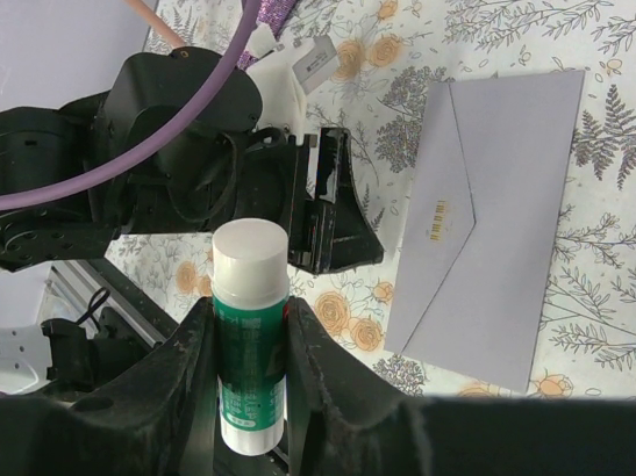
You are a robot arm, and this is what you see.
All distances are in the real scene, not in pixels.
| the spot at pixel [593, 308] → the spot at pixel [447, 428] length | 346 millimeters |
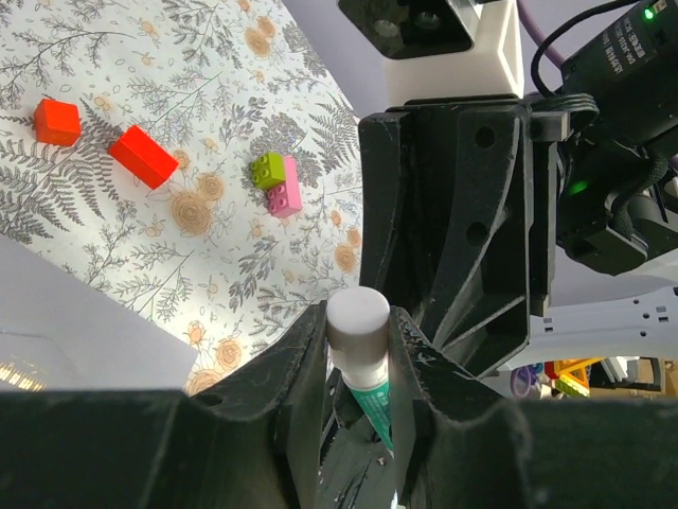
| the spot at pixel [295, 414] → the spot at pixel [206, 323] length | 373 millimeters |
